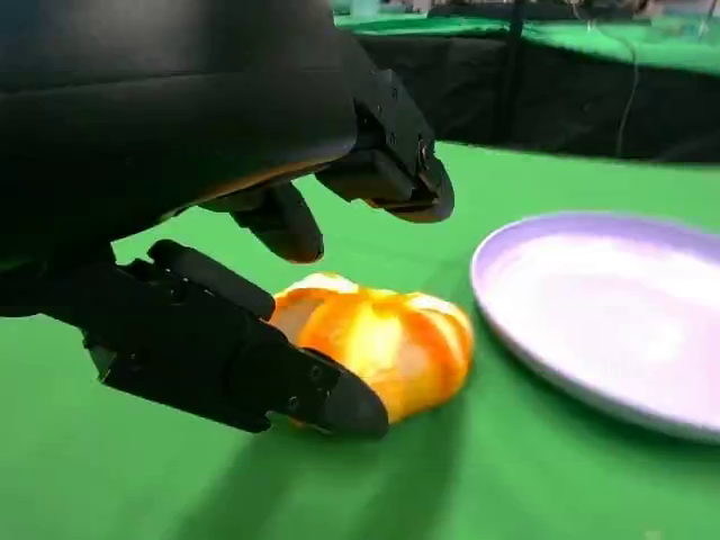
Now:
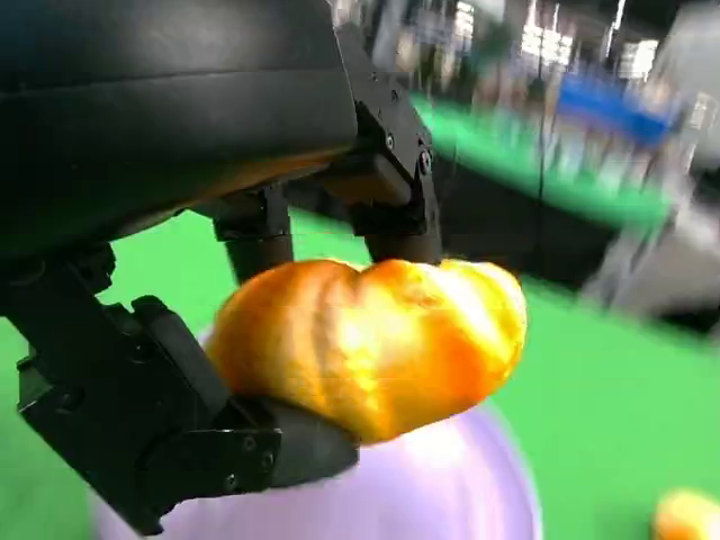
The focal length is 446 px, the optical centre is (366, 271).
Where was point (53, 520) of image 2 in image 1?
hidden
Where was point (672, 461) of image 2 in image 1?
out of view
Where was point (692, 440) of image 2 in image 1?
out of view
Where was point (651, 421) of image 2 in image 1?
out of view
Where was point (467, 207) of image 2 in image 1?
[655, 100]
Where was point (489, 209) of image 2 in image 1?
[685, 95]
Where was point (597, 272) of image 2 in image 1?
out of view
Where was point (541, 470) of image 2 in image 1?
out of view
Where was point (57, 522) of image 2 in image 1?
hidden
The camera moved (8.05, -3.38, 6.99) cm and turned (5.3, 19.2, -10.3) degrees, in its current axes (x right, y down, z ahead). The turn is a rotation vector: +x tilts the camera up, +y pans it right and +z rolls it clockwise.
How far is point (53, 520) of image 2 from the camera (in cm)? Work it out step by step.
Same point in image 1: hidden, so can't triangulate
Estimated depth ~ 17.1 cm
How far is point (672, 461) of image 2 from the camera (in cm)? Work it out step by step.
Same point in image 1: out of view, so can't triangulate
Estimated depth ~ 33.3 cm
